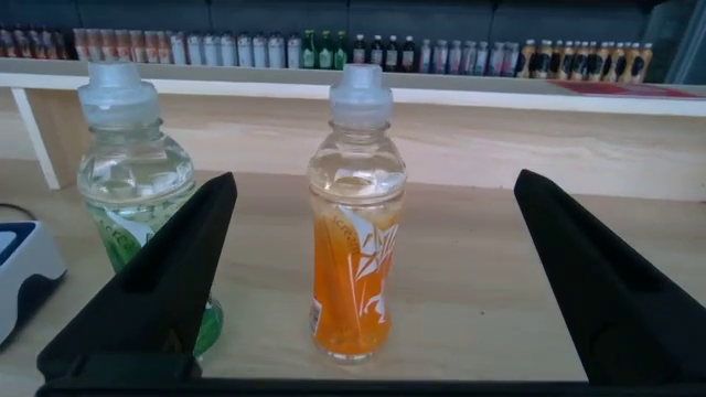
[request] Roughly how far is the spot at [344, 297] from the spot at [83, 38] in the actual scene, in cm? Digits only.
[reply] 211.1
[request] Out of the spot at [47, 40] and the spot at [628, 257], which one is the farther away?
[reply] spot at [47, 40]
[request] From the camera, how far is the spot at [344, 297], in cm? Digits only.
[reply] 27.6
